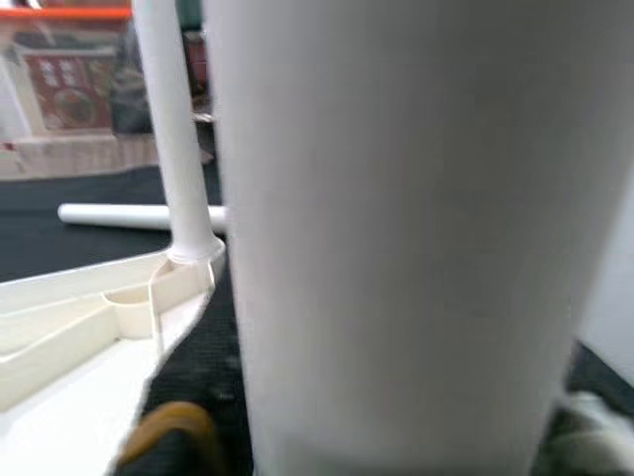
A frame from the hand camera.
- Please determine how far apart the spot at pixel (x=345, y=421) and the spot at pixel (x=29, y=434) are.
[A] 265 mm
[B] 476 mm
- A
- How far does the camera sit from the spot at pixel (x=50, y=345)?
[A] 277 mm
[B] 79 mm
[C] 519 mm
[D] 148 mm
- A
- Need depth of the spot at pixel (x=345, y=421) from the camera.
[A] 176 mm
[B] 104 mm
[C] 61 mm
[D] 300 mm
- C
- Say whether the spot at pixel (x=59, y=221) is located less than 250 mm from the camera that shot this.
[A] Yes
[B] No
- B
